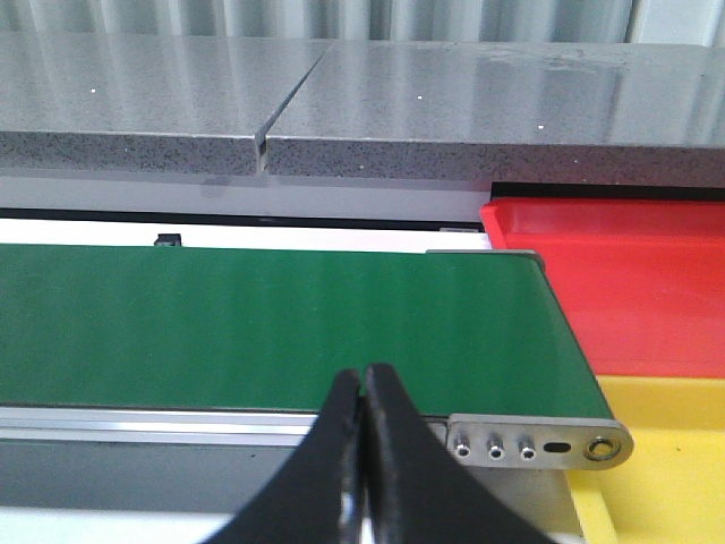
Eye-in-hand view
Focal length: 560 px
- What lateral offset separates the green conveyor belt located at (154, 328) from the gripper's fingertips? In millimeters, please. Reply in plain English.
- Compared with the fingertips, the green conveyor belt located at (154, 328) sits off to the side by 116 mm to the left.
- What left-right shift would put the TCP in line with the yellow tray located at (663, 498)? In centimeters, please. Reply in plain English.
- Laterally, the yellow tray located at (663, 498) lies away from the gripper tips by 15 cm to the right.
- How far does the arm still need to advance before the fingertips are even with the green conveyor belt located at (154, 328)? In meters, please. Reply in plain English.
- The green conveyor belt located at (154, 328) lies ahead of the gripper tips, along the gripper axis, by 0.17 m.
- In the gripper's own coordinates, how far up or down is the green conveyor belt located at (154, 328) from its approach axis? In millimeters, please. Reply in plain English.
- For the arm to point straight at the green conveyor belt located at (154, 328), its up/down shift in the tool frame is 72 mm down.
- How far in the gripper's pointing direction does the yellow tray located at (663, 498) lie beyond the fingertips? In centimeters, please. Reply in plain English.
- The remaining forward travel before the fingers are even with the yellow tray located at (663, 498) is 13 cm.
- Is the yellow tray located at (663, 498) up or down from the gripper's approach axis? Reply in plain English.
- In the gripper's own frame, pointing straight at the yellow tray located at (663, 498) requires the gripper to move down.
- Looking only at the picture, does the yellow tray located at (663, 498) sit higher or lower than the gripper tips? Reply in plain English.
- In the picture, the yellow tray located at (663, 498) appears lower than the gripper tips.
